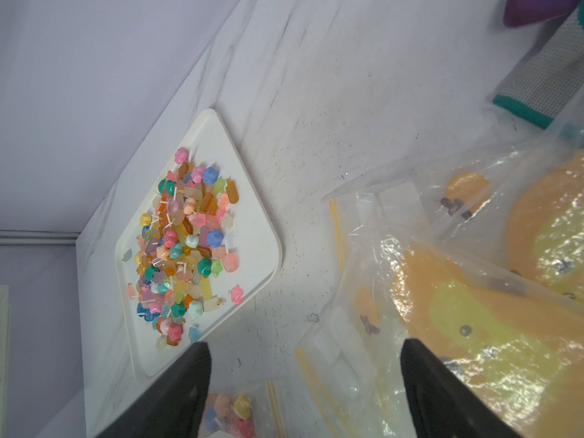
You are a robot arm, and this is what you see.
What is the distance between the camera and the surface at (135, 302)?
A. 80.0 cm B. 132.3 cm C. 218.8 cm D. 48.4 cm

D. 48.4 cm

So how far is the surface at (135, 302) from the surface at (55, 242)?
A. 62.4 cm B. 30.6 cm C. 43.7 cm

C. 43.7 cm

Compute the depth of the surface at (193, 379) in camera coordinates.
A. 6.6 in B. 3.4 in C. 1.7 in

B. 3.4 in

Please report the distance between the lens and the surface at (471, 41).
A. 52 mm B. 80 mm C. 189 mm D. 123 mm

C. 189 mm

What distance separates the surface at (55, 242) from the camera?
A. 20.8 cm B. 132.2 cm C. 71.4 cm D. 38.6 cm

C. 71.4 cm

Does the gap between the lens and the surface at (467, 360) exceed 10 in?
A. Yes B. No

B. No

